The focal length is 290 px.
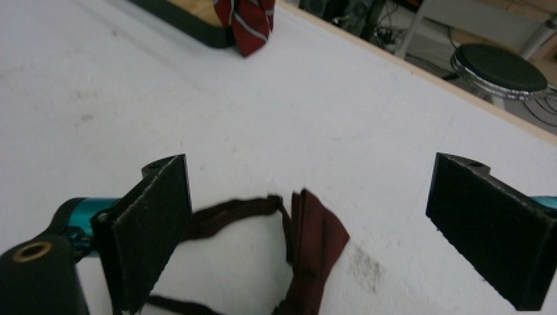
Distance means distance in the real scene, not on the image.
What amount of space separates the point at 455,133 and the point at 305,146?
0.18m

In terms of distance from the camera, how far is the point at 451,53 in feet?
6.73

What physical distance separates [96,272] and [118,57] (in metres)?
0.23

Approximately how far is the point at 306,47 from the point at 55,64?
285 millimetres

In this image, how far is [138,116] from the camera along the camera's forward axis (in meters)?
0.25

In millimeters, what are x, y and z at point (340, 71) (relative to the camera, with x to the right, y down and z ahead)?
(79, -108, 362)

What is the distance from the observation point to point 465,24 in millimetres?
1541

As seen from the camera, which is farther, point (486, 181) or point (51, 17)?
point (51, 17)

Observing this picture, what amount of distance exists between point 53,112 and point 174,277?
0.595 feet

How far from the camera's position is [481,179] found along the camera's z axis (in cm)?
7.6

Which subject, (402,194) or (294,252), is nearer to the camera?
(294,252)

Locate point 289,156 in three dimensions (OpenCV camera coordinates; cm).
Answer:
(1.0, 0.0, 25.3)

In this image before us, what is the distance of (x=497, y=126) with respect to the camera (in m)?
0.34

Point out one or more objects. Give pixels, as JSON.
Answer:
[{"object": "dark red bow tie", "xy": [315, 247]}]

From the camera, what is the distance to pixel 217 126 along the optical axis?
26.2 cm

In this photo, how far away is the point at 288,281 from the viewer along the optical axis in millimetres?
183

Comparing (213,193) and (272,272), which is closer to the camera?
(272,272)

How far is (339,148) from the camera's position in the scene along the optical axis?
0.27 meters
